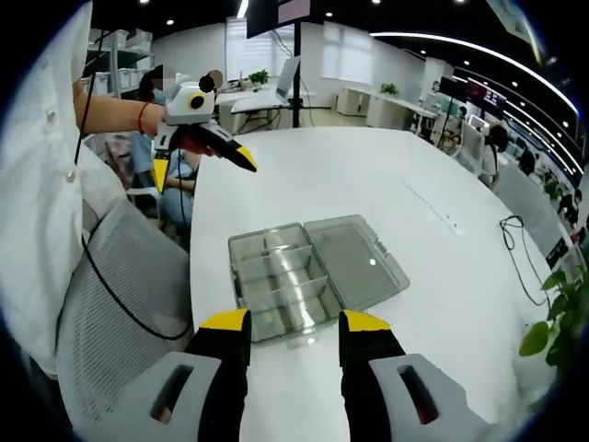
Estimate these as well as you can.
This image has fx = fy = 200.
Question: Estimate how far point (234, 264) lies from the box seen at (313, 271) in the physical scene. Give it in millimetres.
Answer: Approx. 114 mm

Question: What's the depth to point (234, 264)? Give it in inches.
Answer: Approx. 9.6 in

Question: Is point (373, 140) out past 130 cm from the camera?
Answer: No

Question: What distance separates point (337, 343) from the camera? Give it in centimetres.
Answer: Approx. 21.5 cm

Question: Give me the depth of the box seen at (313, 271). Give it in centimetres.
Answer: Approx. 28.2 cm

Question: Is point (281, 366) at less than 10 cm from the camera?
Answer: No

